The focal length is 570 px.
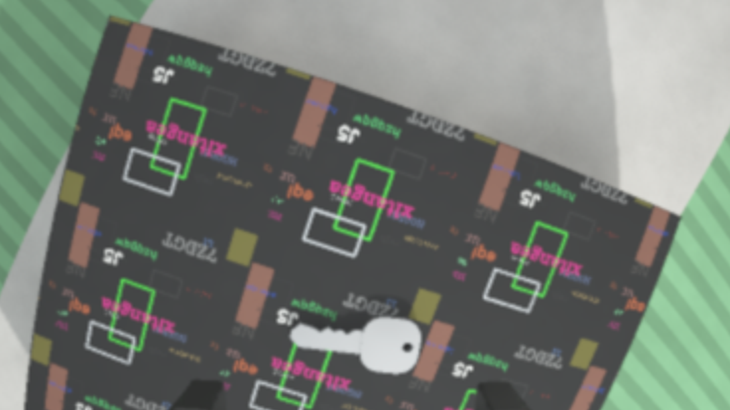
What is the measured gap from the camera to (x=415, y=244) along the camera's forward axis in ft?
0.64

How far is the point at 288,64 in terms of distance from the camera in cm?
23.7

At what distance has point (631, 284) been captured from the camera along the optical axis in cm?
19.9

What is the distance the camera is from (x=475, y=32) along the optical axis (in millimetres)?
239

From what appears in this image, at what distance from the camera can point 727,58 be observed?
0.24 metres

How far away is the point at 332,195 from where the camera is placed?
0.19 meters

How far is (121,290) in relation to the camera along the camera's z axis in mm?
191
